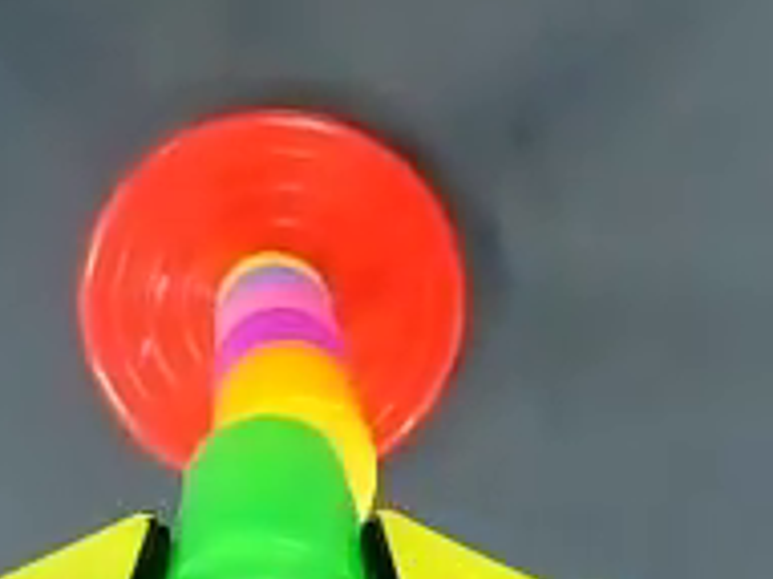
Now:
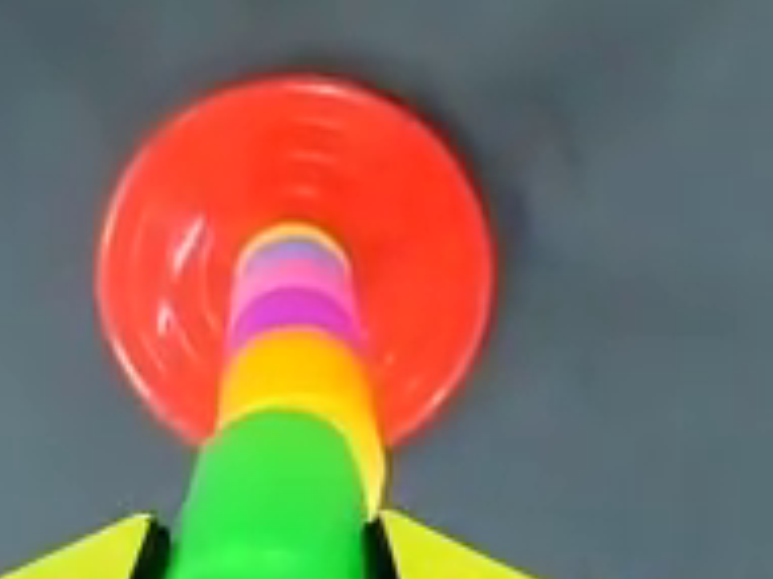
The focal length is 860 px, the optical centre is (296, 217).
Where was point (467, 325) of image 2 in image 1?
[440, 348]
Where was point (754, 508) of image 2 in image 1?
[717, 522]
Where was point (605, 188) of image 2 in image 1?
[572, 216]
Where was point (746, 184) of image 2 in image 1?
[708, 211]
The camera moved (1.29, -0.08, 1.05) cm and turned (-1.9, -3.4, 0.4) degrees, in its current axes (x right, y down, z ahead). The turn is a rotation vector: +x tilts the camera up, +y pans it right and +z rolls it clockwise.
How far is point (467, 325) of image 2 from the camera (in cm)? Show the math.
In image 1: (440, 348)
Lens distortion: small
With the camera's turn undone = (440, 348) rotated by (1.9, 3.4, -0.4) degrees = (493, 319)
Parallax in x = 493 - 467 = 26 px
Pixels from centre = 493 - 296 = 197 px
Depth = (focal length * move right - pixels from centre * move ahead) / parallax = (860 * 1.29 - 197 * 1.05) / 26 = (1109.4 - 206.85) / 26 = 902.55 / 26 = 34.7 cm
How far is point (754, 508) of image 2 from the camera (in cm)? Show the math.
In image 1: (717, 522)
Lens distortion: too large to triangulate
Estimated depth: about 37.0 cm
